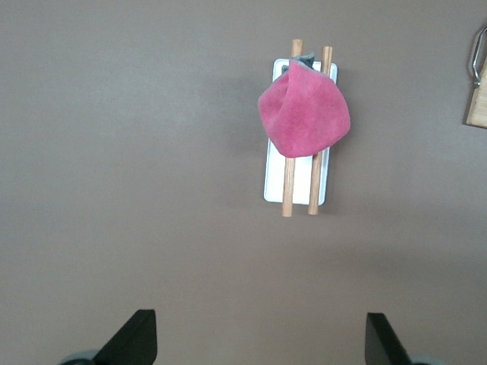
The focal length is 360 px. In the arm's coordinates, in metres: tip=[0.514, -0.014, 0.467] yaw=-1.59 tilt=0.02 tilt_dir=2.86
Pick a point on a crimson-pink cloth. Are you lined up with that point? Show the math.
Crimson-pink cloth: pixel (304, 112)
Spot straight below the gripper: (280, 204)
Offset right in the image ≈ 0.037 m
Offset up in the image ≈ 0.139 m
Image right, in the arm's axes = (cos(yaw), sin(yaw)) = (cos(-1.59), sin(-1.59)) = (-0.019, -1.000)
Image up, in the arm's axes = (-sin(yaw), cos(yaw)) = (1.000, -0.019)
Move = offset right × image right + offset up × image up = 0.037 × (-0.019, -1.000) + 0.139 × (1.000, -0.019) = (0.138, -0.040) m
Target = tip + move = (0.514, -0.014) + (0.138, -0.040) = (0.652, -0.054) m
Distance to move = √(0.138² + (-0.040)²) = 0.144 m
Lined up (within 0.02 m)? 0.144 ≥ 0.02, so no
